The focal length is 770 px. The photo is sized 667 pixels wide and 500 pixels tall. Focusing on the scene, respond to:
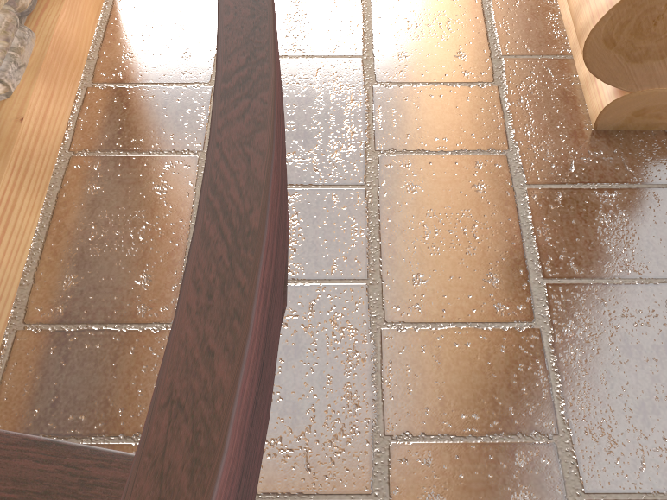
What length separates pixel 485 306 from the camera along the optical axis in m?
1.75

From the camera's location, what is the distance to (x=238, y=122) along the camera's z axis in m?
0.22

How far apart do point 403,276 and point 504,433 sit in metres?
0.44

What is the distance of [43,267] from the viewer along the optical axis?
1839 mm

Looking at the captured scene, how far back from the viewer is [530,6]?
244 cm

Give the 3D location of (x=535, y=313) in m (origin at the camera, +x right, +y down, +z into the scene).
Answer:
(0.46, 0.14, 1.74)

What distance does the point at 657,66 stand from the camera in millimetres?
1931

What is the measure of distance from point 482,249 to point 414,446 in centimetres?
54

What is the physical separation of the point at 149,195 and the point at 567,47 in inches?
51.5

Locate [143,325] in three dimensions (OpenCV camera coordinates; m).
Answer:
(-0.43, 0.17, 1.73)

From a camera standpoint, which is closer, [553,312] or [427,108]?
[553,312]

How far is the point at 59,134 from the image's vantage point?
208 centimetres

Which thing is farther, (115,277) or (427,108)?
(427,108)

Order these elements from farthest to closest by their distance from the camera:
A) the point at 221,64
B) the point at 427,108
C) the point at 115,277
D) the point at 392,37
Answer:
the point at 392,37, the point at 427,108, the point at 115,277, the point at 221,64

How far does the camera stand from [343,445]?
1.55 metres

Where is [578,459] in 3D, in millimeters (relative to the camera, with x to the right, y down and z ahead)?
(494, 423, 1520)

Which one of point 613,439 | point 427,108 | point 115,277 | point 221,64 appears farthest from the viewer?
point 427,108

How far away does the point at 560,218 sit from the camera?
1.91 meters

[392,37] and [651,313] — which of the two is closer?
[651,313]

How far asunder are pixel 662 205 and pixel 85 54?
167 centimetres

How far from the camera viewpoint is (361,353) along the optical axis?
1.68m

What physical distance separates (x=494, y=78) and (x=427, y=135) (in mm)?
316

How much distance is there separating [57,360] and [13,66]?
0.75 meters
